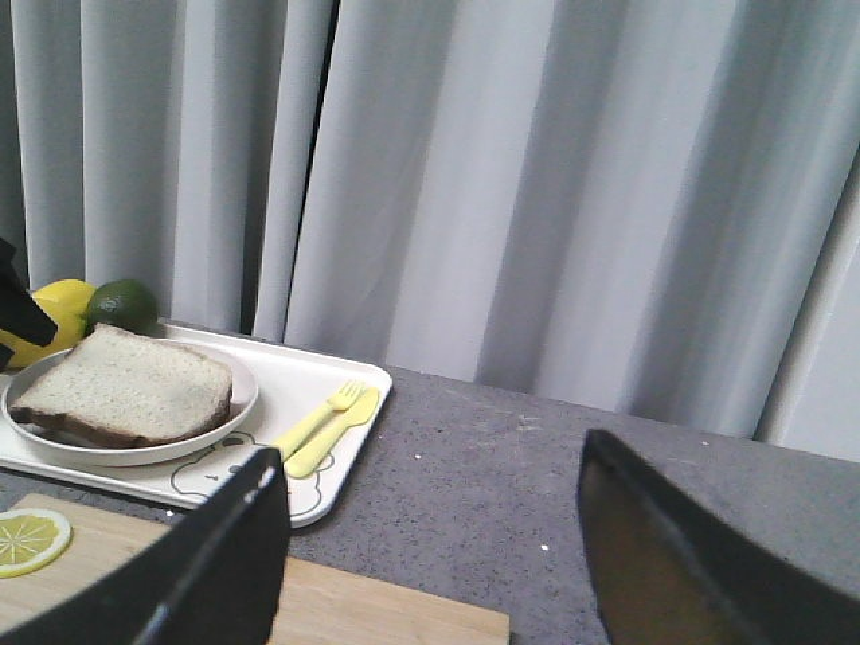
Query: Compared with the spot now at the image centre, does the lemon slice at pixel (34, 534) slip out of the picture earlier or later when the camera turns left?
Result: later
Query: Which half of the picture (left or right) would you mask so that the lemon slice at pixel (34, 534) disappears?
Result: left
